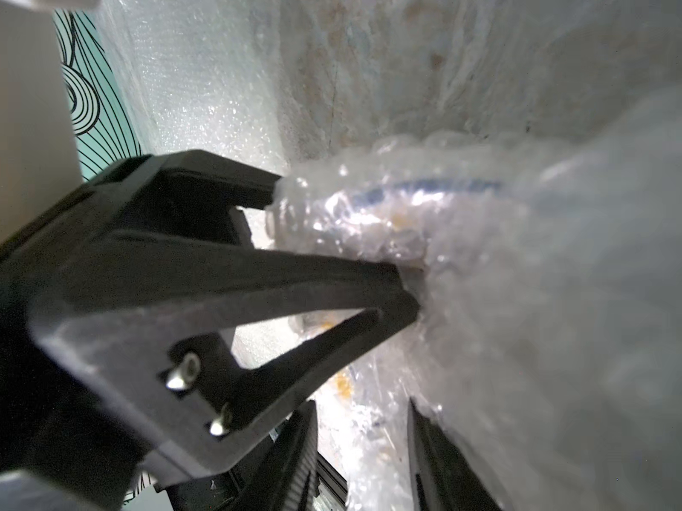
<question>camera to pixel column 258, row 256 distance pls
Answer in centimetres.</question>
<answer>7.0 centimetres or so.</answer>
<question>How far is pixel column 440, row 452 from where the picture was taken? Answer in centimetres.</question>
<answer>Close to 7.0 centimetres.</answer>
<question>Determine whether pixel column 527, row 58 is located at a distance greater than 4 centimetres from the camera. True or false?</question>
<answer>True</answer>
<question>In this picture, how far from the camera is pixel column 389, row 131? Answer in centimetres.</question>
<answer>Somewhere near 11.6 centimetres.</answer>
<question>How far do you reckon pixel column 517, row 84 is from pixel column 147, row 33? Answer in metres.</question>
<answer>Around 0.353 metres, point to point.</answer>
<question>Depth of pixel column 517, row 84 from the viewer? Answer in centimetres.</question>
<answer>It's 8.0 centimetres away.</answer>
